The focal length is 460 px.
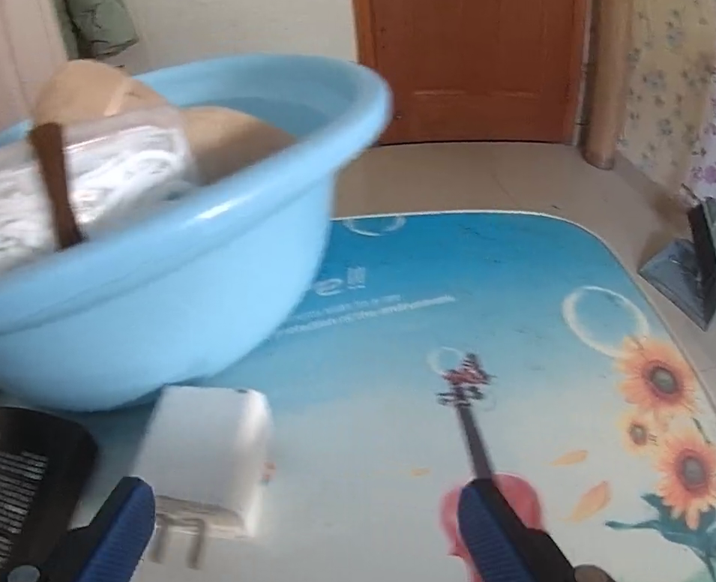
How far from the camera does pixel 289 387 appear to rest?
17.5 centimetres

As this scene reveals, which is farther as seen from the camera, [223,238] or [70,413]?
[70,413]

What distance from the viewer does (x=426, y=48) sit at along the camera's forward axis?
143.2cm

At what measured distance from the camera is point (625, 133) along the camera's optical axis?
146.4 centimetres

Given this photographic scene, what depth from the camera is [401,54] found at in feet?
4.712

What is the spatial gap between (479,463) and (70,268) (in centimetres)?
13.7

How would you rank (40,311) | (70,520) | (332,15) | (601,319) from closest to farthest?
1. (40,311)
2. (70,520)
3. (601,319)
4. (332,15)

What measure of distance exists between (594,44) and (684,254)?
875 millimetres

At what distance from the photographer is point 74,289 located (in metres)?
0.083

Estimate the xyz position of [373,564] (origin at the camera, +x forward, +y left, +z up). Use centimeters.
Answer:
(12.0, -0.7, -8.1)

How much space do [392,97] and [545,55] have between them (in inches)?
24.55

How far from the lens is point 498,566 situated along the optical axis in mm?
78

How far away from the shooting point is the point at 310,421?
163mm

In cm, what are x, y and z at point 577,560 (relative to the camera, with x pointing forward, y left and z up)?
(11.6, -7.3, -8.2)

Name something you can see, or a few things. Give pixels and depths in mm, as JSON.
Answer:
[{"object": "white plug charger", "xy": [215, 458], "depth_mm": 128}, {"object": "black power bank", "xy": [5, 495], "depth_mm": 109}, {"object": "light blue basin", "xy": [163, 284], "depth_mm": 117}, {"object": "dustpan", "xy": [694, 256], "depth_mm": 1046}, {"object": "table", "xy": [573, 413], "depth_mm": 161}]

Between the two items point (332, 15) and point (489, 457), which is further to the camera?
point (332, 15)

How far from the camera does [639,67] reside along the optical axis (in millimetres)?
1278

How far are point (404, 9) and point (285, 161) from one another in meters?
1.539
